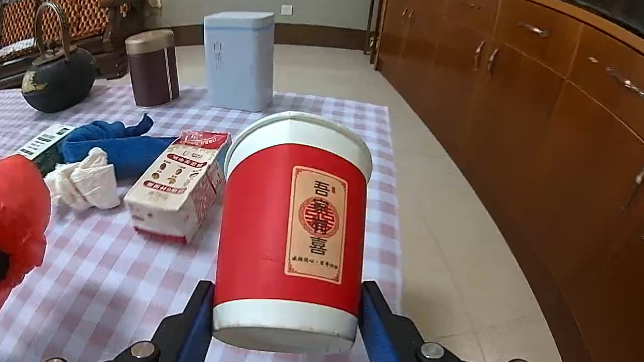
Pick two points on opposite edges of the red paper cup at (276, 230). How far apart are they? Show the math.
Actual size ≈ 4.9 cm
Edge pixels: (222, 225), (363, 238)
Apparent size = √((363 − 222)² + (238 − 225)²) = 142 px
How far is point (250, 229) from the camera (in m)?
0.100
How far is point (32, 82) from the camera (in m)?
0.355
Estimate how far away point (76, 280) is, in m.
0.194
